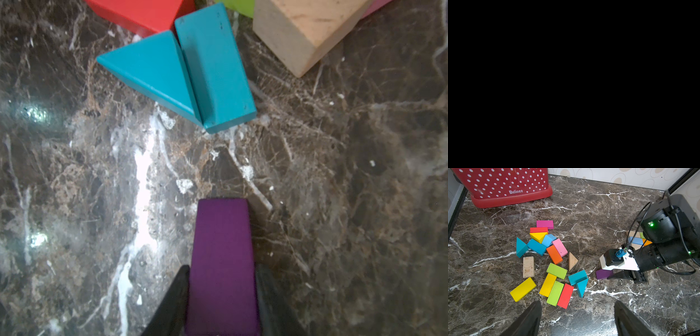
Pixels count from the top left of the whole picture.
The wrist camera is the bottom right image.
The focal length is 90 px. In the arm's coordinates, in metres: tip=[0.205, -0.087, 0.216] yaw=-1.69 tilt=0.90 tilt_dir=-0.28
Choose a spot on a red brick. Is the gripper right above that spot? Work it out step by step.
Red brick: at (565, 295)
Spot straight below the gripper: (563, 300)
Error right in the picture ≈ 0.006 m
Error up in the picture ≈ 0.012 m
Picture right, in the arm's axes = (cos(yaw), sin(yaw)) = (cos(-1.69), sin(-1.69)) = (-0.119, -0.993)
Picture up, in the arm's axes = (-sin(yaw), cos(yaw)) = (0.993, -0.119)
Move = error right * picture right + error up * picture up = 0.006 * (-0.119, -0.993) + 0.012 * (0.993, -0.119) = (0.011, -0.007) m
Target = tip + move = (0.205, -0.087) + (0.011, -0.007) = (0.216, -0.094) m
Length of the move = sqrt(0.011^2 + (-0.007)^2) = 0.013 m
Lined up (within 0.02 m)? 0.013 < 0.02, so yes
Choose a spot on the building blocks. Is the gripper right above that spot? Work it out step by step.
Building blocks: at (554, 254)
Spot straight below the gripper: (563, 300)
Error right in the picture ≈ -0.036 m
Error up in the picture ≈ 0.132 m
Picture right, in the arm's axes = (cos(yaw), sin(yaw)) = (cos(-1.69), sin(-1.69)) = (-0.119, -0.993)
Picture up, in the arm's axes = (-sin(yaw), cos(yaw)) = (0.993, -0.119)
Move = error right * picture right + error up * picture up = -0.036 * (-0.119, -0.993) + 0.132 * (0.993, -0.119) = (0.135, 0.020) m
Target = tip + move = (0.205, -0.087) + (0.135, 0.020) = (0.340, -0.067) m
Length of the move = sqrt(0.135^2 + 0.020^2) = 0.136 m
Lined up (within 0.02 m)? 0.136 >= 0.02, so no
